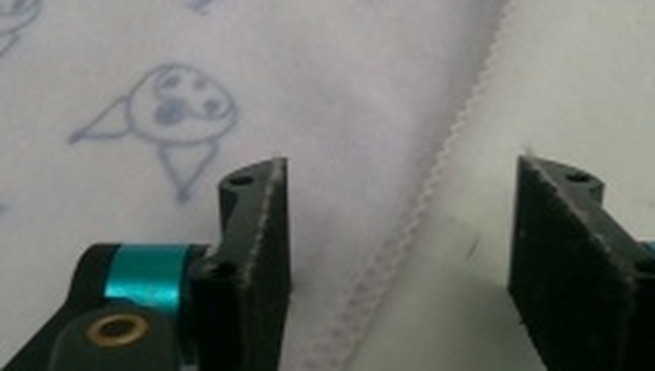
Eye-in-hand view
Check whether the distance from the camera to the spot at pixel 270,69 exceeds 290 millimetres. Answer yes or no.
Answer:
no
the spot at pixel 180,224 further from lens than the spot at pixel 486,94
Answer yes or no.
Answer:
no
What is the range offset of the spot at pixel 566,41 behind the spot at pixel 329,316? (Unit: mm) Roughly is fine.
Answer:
29 millimetres
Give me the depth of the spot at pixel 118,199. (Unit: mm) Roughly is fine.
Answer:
110 millimetres
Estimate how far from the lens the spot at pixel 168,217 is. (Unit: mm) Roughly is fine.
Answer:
102 millimetres
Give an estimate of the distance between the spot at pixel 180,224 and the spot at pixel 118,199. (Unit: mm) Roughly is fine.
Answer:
15 millimetres
